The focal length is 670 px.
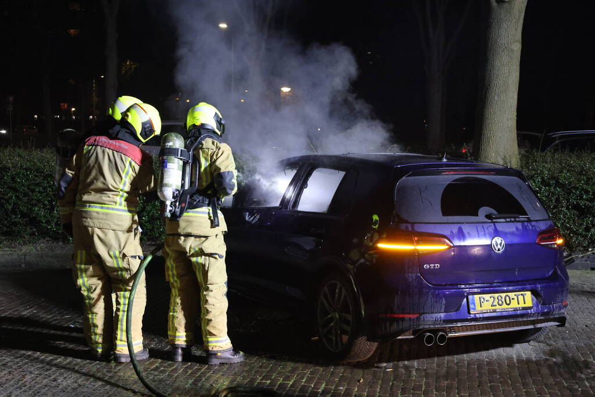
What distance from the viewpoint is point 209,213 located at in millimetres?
4715

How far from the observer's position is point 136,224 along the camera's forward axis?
490 cm

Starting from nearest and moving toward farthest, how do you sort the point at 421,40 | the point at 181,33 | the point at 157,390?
1. the point at 157,390
2. the point at 181,33
3. the point at 421,40

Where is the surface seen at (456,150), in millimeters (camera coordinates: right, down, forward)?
(2809, -841, 11789)

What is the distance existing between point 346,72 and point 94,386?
8.10 meters

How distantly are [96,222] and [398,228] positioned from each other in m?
2.09

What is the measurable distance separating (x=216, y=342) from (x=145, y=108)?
177 centimetres

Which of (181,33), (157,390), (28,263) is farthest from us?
(181,33)

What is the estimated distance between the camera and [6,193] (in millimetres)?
9430

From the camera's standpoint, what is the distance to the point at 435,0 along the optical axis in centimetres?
1923

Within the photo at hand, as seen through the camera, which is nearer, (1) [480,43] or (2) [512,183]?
(2) [512,183]

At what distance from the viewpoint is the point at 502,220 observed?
4.59m

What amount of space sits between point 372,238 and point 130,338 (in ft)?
5.82

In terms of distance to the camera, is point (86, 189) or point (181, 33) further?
point (181, 33)

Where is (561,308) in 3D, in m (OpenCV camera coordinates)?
(1.85, 0.77, 4.69)

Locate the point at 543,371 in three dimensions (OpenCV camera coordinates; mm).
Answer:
(1734, 1222, 4715)

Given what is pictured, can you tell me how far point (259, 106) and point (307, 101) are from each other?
1.83m

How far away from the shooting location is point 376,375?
463 cm

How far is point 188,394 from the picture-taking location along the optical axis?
14.0 ft

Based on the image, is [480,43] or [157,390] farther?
[480,43]

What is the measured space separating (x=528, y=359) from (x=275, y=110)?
21.4ft

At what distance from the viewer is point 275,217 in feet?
18.0

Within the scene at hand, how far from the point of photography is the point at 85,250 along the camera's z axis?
15.8 ft
